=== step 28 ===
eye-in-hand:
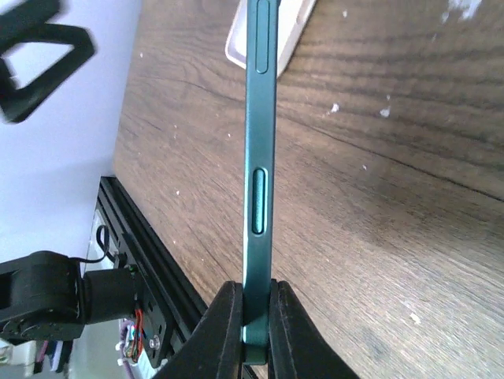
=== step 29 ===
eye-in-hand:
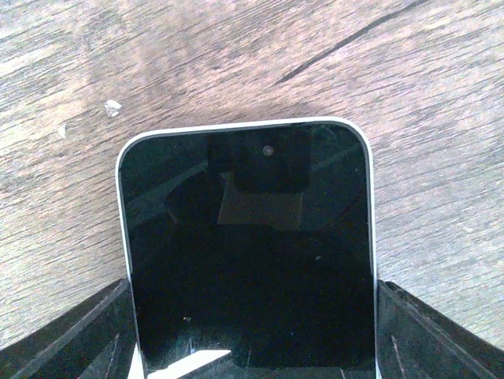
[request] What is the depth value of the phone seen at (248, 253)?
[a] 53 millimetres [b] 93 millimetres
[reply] b
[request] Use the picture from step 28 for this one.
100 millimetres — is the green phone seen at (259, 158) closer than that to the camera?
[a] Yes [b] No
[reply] a
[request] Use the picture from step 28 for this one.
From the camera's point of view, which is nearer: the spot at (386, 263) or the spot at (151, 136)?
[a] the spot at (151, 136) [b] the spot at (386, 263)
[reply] b
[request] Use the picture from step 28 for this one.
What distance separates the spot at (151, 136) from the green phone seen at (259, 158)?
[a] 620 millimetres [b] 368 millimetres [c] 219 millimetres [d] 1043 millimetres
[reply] b
